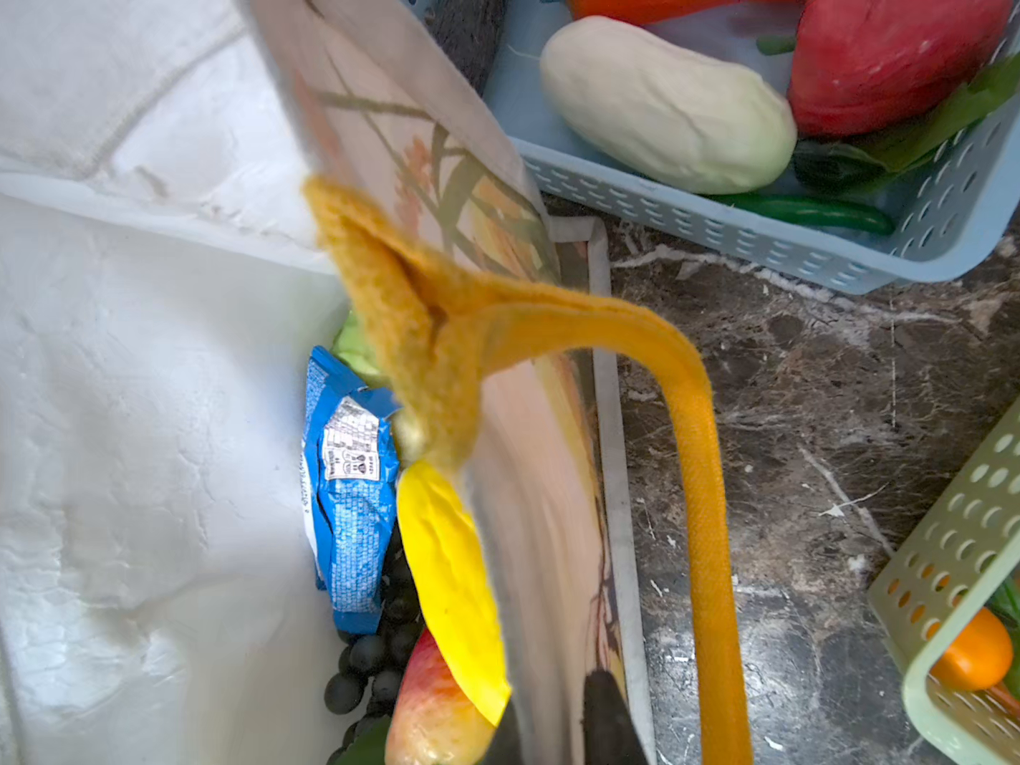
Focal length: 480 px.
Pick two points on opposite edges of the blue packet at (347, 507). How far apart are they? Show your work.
Physical size ≈ 12.5 cm
Edges: (340, 629), (355, 374)
Size in pixels = sqrt((355 - 340)^2 + (629 - 374)^2) = 255 px
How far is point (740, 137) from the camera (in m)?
0.21
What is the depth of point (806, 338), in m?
0.25
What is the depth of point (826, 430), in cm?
24.9
